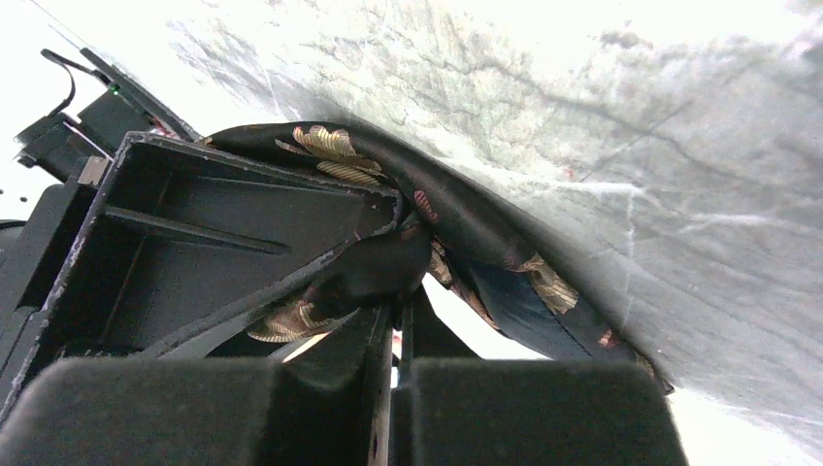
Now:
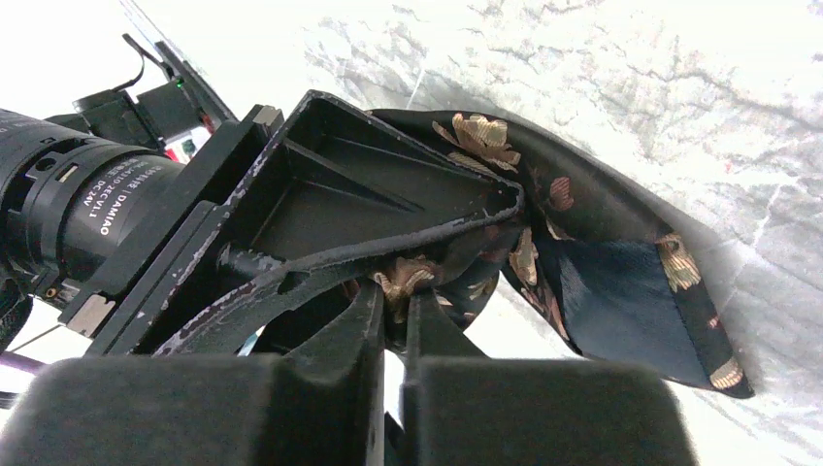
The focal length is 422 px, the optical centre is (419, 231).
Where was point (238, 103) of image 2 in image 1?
[170, 103]
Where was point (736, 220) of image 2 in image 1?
[603, 230]
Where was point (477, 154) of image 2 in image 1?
[343, 163]
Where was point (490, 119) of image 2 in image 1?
[330, 130]
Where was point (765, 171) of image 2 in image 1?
[609, 180]
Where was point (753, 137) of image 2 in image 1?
[581, 140]
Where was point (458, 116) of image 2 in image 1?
[298, 129]
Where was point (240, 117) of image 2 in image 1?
[180, 116]
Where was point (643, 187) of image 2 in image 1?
[502, 192]
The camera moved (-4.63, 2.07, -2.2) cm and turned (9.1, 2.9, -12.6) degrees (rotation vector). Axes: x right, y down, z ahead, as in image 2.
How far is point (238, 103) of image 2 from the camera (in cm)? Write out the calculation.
In image 1: (170, 103)
Lens distortion: small
With the camera's turn undone = (170, 103) rotated by (-9.1, -2.9, 12.6) degrees = (179, 118)
Shift in x = 179 − 238 = -59 px
Pixels from centre = 179 − 419 = -240 px
Depth = (focal length × move right − pixels from centre × move ahead) / shift = (422 × (-4.63) − (-240) × (-2.2)) / (-59) = (-1953.86 − 528) / (-59) = -2481.86 / (-59) = 42.1 cm
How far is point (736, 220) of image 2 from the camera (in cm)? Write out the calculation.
In image 1: (603, 230)
Lens distortion: small
With the camera's turn undone = (603, 230) rotated by (-9.1, -2.9, 12.6) degrees = (570, 334)
Shift in x = 570 − 736 = -166 px
Pixels from centre = 570 − 419 = 151 px
Depth = (focal length × move right − pixels from centre × move ahead) / shift = (422 × (-4.63) − 151 × (-2.2)) / (-166) = (-1953.86 − (-332.2)) / (-166) = -1621.66 / (-166) = 9.8 cm
